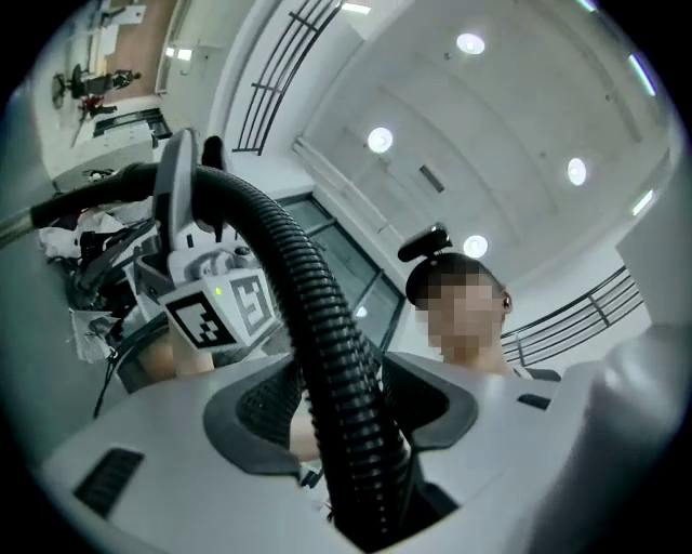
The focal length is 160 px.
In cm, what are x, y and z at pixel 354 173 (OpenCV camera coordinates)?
(27.0, -251.5, 368.8)

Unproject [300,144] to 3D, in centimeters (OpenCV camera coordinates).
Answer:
(-106.0, -320.4, 333.0)

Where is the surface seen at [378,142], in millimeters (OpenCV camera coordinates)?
(733, -2717, 2778)

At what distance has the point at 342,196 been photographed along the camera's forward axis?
3.65 metres

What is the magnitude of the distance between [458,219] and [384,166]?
208.8 centimetres

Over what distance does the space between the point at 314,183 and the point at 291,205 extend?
773mm

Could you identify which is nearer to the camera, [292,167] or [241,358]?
[241,358]

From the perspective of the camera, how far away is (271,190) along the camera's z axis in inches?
102.37

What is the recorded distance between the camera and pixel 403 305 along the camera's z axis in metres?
3.59

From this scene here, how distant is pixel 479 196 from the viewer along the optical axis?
272.4 cm

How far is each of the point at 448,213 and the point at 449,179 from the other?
0.77 m

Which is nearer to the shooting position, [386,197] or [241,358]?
[241,358]

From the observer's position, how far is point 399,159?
10.133 feet

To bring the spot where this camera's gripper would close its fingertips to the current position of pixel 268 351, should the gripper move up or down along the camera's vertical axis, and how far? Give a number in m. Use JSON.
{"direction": "down", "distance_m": 0.880}

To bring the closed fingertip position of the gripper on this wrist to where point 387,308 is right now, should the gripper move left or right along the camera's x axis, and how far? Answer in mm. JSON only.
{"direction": "right", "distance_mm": 968}

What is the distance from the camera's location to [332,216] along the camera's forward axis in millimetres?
3748

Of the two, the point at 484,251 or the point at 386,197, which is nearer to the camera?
the point at 484,251

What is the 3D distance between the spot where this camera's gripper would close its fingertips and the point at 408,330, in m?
3.21

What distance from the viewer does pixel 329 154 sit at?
3718 mm

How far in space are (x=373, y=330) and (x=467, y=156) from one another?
407.6 centimetres

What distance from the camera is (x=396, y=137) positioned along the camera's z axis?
113.59 inches

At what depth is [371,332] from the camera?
9.557 feet

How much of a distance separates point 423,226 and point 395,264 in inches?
45.57

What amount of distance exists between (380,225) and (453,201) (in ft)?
5.79

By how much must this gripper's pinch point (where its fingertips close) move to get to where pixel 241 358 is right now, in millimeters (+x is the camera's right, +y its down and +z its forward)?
(-1164, 907, 1459)
